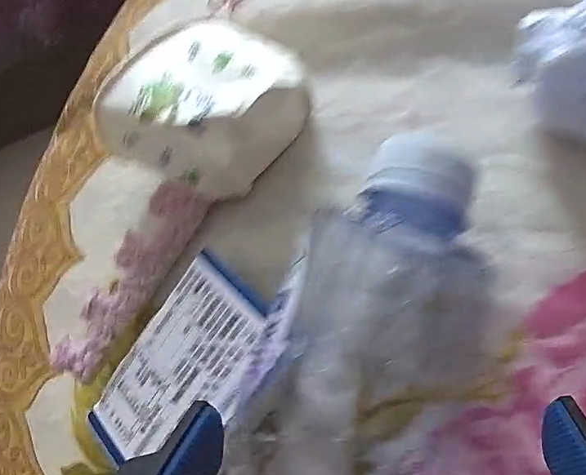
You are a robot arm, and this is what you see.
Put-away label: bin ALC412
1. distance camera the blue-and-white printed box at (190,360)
Approx. 174 mm
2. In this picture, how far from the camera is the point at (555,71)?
Approx. 133 mm
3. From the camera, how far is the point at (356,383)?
Approx. 162 mm
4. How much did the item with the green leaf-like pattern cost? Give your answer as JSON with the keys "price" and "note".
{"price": null, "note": "The photo can't show what it cost."}
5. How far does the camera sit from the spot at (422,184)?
Approx. 132 mm
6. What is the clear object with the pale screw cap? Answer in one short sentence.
It is a plastic bottle.
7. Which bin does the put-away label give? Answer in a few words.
Bin ALC412
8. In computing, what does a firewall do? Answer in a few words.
Filters network traffic
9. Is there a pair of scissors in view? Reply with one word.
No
